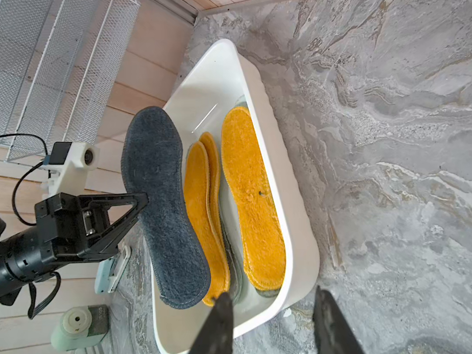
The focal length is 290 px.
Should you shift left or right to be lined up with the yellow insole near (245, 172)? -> left
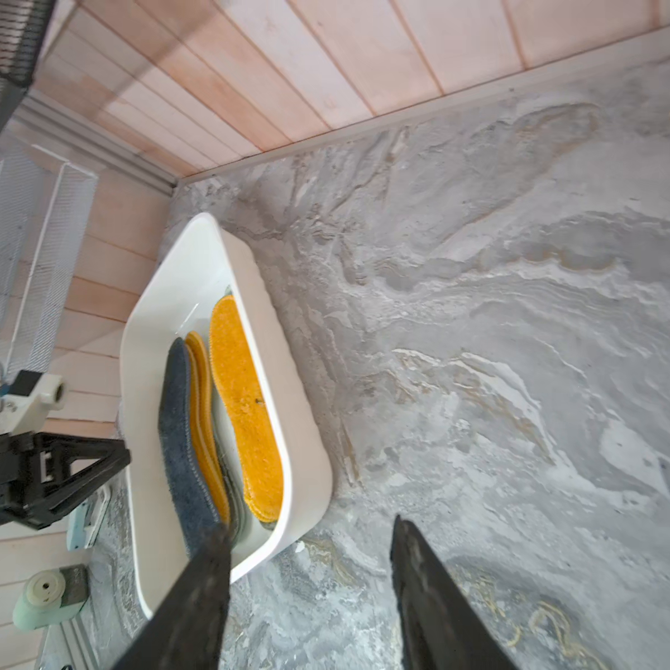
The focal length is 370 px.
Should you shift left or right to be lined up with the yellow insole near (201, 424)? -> left
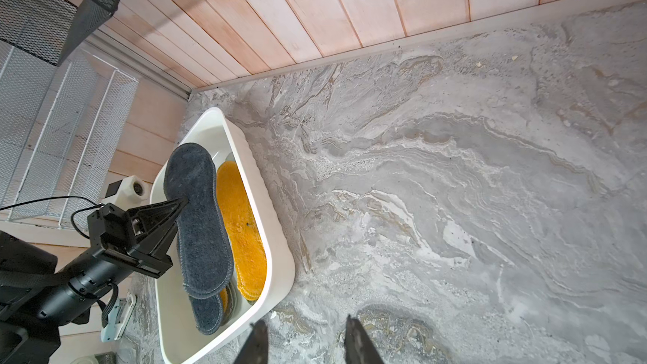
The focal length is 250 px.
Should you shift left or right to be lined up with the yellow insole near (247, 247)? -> left
